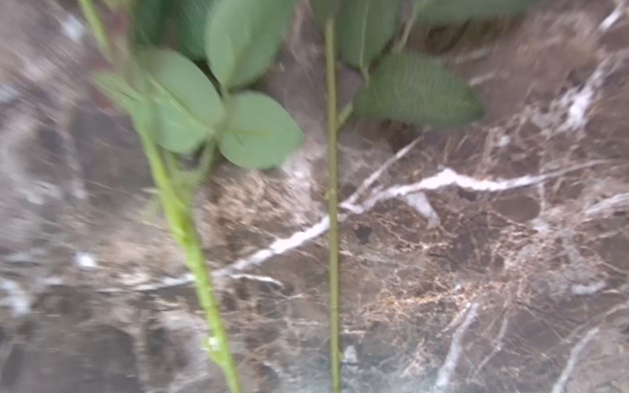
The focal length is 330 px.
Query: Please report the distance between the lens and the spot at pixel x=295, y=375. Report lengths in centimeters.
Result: That's 16.1 centimetres.
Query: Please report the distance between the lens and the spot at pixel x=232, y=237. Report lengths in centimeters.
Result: That's 16.6 centimetres.
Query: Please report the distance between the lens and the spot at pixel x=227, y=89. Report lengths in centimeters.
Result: That's 14.7 centimetres.
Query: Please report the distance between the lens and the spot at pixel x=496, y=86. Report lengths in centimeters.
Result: That's 15.5 centimetres.
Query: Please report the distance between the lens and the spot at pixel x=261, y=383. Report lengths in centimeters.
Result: That's 16.3 centimetres.
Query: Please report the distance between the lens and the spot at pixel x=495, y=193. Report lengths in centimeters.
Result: That's 15.4 centimetres.
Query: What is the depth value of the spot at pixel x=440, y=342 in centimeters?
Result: Approximately 15.5 centimetres.
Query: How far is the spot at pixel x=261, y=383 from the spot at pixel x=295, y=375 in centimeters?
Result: 1.8 centimetres or so.
